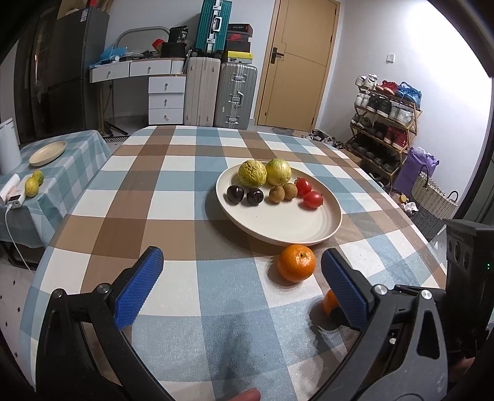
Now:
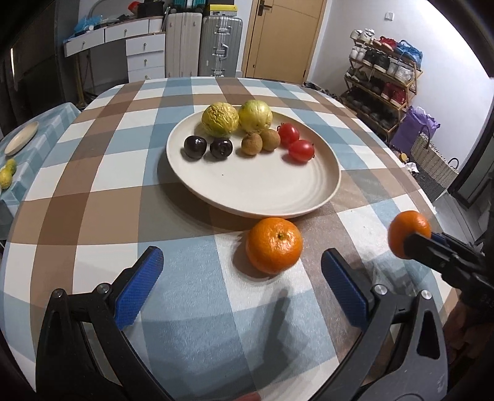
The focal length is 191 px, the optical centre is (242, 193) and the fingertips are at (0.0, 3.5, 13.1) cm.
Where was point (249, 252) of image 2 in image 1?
[280, 267]
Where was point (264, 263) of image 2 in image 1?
[291, 274]
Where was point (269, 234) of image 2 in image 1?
[294, 253]
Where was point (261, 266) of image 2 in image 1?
[289, 276]
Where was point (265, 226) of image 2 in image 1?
[292, 249]
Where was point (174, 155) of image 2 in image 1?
[221, 198]
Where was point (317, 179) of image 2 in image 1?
[325, 220]
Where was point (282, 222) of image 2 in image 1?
[303, 247]
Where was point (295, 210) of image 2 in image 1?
[309, 241]
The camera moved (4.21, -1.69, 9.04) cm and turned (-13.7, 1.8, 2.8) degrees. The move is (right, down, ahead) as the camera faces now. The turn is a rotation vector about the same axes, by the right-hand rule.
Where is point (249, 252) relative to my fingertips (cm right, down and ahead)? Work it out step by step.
Same point in image 1: (280, 267)
Lens distortion: too large to triangulate
Depth by eye ≈ 16.7 cm
Right of the camera ≈ 0.7 cm
Down from the camera ≈ 5.3 cm
Offset = (right, down, depth) - fingertips = (0.7, 5.3, 16.7) - (0.0, 3.5, 13.1) = (0.7, 1.8, 3.6) cm
If I closed now, would that point be between the fingertips? no
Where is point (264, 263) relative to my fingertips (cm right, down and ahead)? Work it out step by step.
Same point in image 1: (291, 274)
Lens distortion: too large to triangulate
Depth by eye ≈ 15.7 cm
Right of the camera ≈ 1.9 cm
Down from the camera ≈ 6.1 cm
Offset = (right, down, depth) - fingertips = (1.9, 6.1, 15.7) - (0.0, 3.5, 13.1) = (1.9, 2.6, 2.6) cm
If I closed now, would that point be between the fingertips? no
